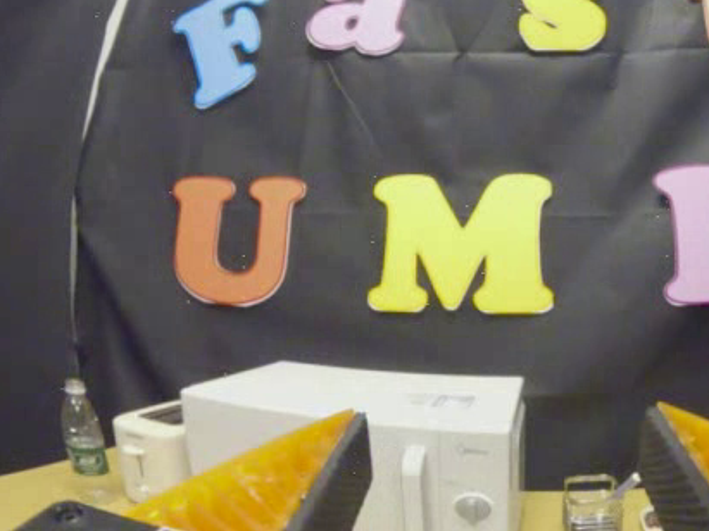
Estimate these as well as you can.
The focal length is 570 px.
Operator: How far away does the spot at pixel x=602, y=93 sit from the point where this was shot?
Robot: Around 98.4 centimetres
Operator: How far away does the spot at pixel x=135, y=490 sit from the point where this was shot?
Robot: Around 73.0 centimetres
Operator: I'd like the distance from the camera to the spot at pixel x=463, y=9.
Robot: Around 109.6 centimetres
